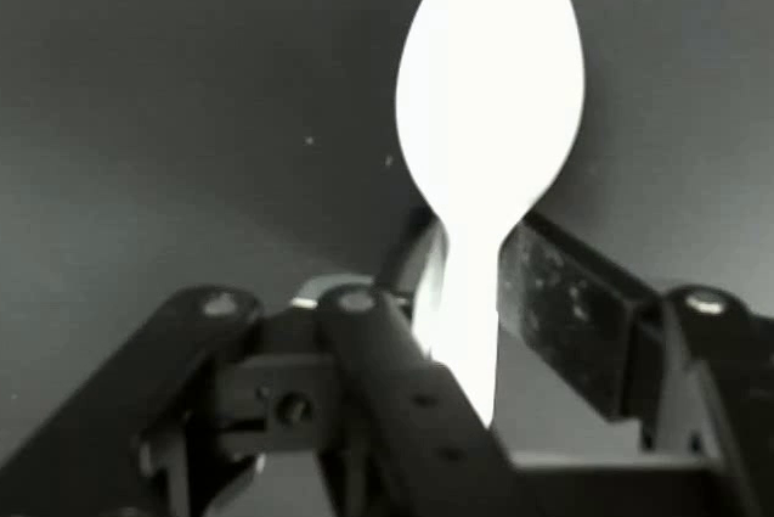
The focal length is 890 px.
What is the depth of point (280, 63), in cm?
16.2
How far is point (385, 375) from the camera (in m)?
0.105
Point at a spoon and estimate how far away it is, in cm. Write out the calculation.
Position in the image: (489, 71)
Edges: (398, 143), (548, 188)
Size in pixels = √((548 - 398)² + (188 - 143)²) = 157 px
True size ≈ 2.8 cm
Depth = focal length · true size / size in pixels = 890 · 2.8 / 157 = 15.9 cm
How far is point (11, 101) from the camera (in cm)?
16.5
